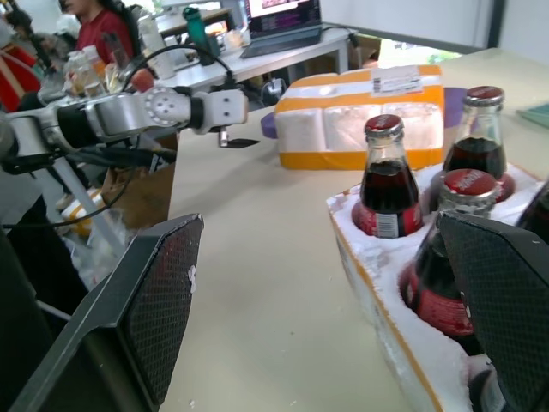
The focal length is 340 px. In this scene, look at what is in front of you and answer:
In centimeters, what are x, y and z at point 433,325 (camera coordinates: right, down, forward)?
(10.7, 7.9, 22.0)

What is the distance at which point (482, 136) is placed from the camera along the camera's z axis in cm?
26.8

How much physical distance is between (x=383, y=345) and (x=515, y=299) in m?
0.23

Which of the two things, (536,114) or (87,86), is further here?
(87,86)

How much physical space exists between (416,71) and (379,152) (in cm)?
34.6

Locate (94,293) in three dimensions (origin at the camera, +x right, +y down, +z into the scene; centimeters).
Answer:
(-3.3, 1.6, 6.2)

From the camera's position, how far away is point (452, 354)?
7.54 inches

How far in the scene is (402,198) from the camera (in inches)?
10.43

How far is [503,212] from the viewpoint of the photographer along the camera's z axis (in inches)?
9.88

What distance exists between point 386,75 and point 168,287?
554 mm

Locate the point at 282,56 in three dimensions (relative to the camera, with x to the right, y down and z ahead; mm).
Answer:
(45, -551, 1238)

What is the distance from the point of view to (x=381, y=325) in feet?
0.83

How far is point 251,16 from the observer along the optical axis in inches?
57.28

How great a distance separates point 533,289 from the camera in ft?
0.21

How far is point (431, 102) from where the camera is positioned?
0.45 m

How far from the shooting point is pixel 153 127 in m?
0.46

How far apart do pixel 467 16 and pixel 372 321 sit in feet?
3.28

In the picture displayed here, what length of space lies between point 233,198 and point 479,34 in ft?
2.77

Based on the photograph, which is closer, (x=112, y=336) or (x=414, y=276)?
(x=112, y=336)

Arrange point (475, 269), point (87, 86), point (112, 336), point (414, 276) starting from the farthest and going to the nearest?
point (87, 86) > point (414, 276) > point (475, 269) > point (112, 336)

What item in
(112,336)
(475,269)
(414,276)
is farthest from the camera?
(414,276)

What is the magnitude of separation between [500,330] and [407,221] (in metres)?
0.21

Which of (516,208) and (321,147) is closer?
(516,208)
